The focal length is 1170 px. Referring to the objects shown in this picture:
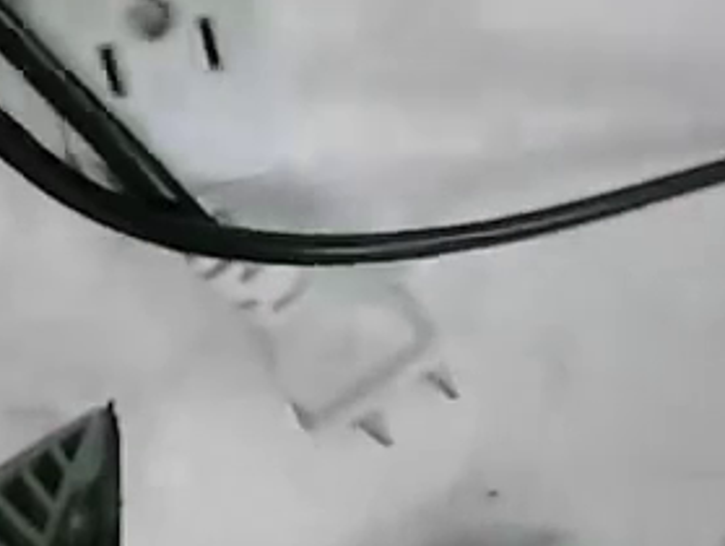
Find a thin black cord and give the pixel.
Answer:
[580, 219]

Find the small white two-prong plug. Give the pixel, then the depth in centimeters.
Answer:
(344, 349), 18.4 centimeters

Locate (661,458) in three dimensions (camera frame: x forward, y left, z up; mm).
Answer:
(200, -47, -30)

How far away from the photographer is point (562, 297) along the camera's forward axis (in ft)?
0.61

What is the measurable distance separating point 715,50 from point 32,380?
0.364 feet

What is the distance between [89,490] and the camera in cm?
10.9

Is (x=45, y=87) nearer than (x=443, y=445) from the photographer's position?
Yes

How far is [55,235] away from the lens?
168 mm

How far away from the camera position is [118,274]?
172mm

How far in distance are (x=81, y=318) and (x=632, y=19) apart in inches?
3.54

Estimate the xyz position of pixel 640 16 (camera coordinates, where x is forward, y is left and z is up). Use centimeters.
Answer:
(17.0, -3.8, 3.6)

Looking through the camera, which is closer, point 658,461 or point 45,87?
point 45,87

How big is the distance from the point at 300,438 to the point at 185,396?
0.02m

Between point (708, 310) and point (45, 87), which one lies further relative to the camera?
point (708, 310)

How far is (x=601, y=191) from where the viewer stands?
179 millimetres

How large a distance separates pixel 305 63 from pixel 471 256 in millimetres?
40

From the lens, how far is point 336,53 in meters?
0.17

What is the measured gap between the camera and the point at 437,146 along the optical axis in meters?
0.17

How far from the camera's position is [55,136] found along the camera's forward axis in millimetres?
160
